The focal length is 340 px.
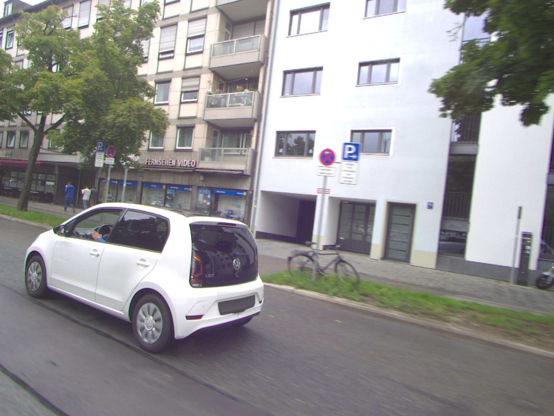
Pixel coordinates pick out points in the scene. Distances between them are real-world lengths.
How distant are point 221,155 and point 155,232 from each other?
16440mm

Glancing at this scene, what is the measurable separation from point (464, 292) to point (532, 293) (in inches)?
96.6

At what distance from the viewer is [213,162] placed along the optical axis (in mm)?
18274

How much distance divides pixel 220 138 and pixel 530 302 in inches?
642

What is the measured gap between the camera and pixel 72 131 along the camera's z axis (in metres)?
11.9

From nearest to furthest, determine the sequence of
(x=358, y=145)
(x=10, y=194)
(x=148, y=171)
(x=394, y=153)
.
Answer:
(x=358, y=145)
(x=394, y=153)
(x=148, y=171)
(x=10, y=194)

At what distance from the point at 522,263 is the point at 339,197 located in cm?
736

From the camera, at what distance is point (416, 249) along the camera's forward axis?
13495 millimetres

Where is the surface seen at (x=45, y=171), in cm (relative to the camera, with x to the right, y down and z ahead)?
(-1840, -279, 2696)

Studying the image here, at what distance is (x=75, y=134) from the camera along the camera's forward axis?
39.5ft

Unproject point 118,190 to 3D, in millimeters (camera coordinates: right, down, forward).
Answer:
(-10462, -1132, 22425)

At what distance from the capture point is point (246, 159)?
17.1 m

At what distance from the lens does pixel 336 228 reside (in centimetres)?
1653

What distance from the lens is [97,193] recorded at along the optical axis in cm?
2165

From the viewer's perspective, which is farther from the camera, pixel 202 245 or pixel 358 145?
pixel 358 145

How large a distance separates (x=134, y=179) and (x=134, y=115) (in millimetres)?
11625

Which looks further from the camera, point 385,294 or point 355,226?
point 355,226

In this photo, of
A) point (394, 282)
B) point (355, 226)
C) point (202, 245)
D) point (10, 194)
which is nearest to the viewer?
point (202, 245)

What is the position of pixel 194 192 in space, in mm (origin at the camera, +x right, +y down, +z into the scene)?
(-4692, -814, 19245)

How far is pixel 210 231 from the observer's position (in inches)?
133

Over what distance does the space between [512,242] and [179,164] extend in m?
16.4

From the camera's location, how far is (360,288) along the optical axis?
25.2 feet

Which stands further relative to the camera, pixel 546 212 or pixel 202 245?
pixel 546 212
